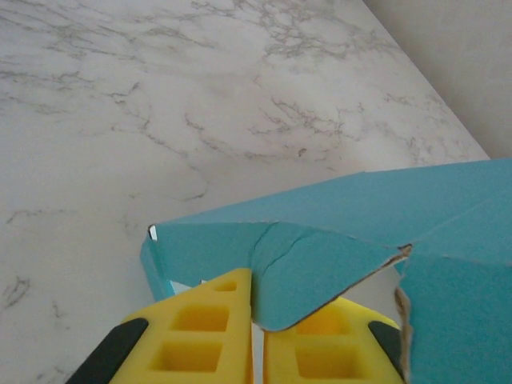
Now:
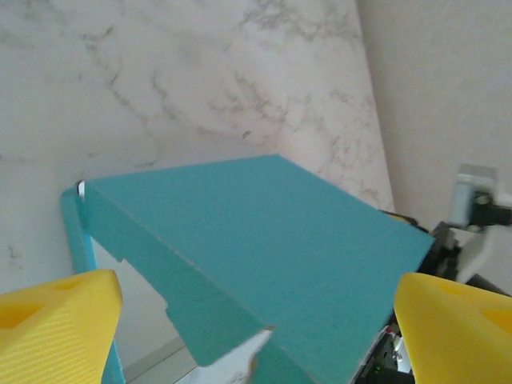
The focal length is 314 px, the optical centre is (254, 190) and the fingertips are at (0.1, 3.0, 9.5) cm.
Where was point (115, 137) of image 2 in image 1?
[156, 175]
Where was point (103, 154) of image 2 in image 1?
[146, 194]
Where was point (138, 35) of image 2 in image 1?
[163, 85]
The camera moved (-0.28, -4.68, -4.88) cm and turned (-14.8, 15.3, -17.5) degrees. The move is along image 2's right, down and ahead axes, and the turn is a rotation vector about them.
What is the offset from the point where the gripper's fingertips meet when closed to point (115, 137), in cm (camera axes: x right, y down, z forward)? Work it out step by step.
In image 1: (156, 175)
Lens distortion: small
Corrected for the turn = (156, 175) rotated by (14.8, -15.3, 17.5) degrees = (69, 34)
Shift in y = 34 - 137 = -103 px
Pixels from centre = 34 - 190 = -156 px
Depth = (focal length * move down - pixels from centre * move ahead) / shift = (314 * (-4.68) - (-156) * (-4.88)) / (-103) = (-1469.52 - 761.28) / (-103) = -2230.8 / (-103) = 21.7 cm
Right of the camera = (x - centre x) * depth / focal length = (115 - 254) * 21.7 / 314 = -9.6 cm
Down from the camera = (y - centre y) * depth / focal length = (137 - 190) * 21.7 / 314 = -3.7 cm
Offset = (right, down, depth) - fingertips = (-9.6, -3.7, 21.7) - (0.1, 3.0, 9.5) = (-9.7, -6.7, 12.2) cm
Between the fingers? no
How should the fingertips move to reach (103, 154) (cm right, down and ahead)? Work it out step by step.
In image 1: (146, 194)
Lens distortion: small
Corrected for the turn = (146, 194) rotated by (14.8, -15.3, 17.5) degrees = (51, 52)
Shift in y = 52 - 154 = -102 px
Pixels from centre = 52 - 190 = -138 px
Depth = (focal length * move down - pixels from centre * move ahead) / shift = (314 * (-4.68) - (-138) * (-4.88)) / (-102) = (-1469.52 - 673.44) / (-102) = -2142.96 / (-102) = 21.0 cm
Right of the camera = (x - centre x) * depth / focal length = (103 - 254) * 21.0 / 314 = -10.1 cm
Down from the camera = (y - centre y) * depth / focal length = (154 - 190) * 21.0 / 314 = -2.4 cm
Offset = (right, down, depth) - fingertips = (-10.1, -2.4, 21.0) - (0.1, 3.0, 9.5) = (-10.2, -5.4, 11.5) cm
Between the fingers? no
